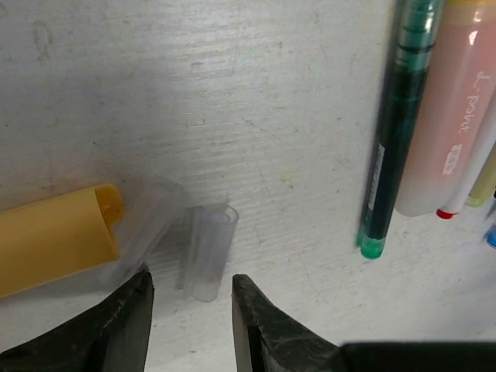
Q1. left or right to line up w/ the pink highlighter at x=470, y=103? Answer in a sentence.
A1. To grasp the pink highlighter at x=470, y=103, the jaws have to slide right.

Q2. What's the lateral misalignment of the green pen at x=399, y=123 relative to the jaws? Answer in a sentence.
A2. The horizontal offset in the image from the tool tip to the green pen at x=399, y=123 is 67 millimeters right.

